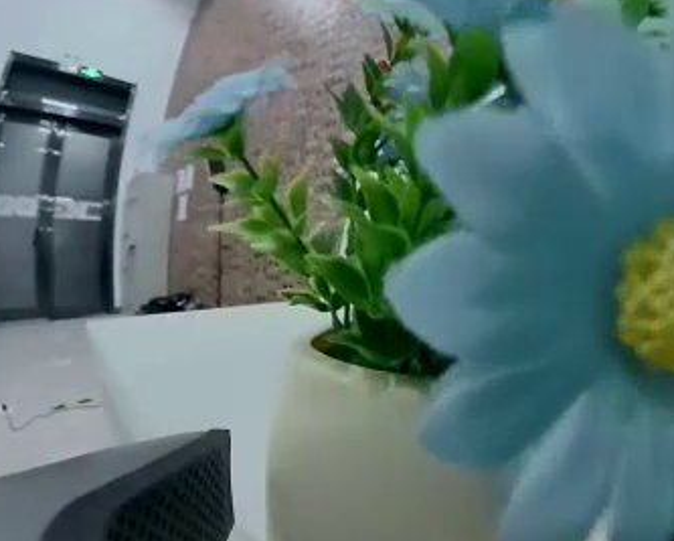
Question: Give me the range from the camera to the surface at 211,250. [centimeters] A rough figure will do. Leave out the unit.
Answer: 326

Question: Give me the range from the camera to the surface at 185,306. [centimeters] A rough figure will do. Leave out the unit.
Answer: 323

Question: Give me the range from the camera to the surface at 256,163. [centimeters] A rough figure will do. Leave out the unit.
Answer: 279

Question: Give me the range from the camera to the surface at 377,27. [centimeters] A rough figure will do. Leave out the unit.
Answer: 197

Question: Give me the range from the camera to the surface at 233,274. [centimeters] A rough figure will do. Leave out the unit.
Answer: 297

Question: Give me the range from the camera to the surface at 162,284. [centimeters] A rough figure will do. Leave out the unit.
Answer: 394

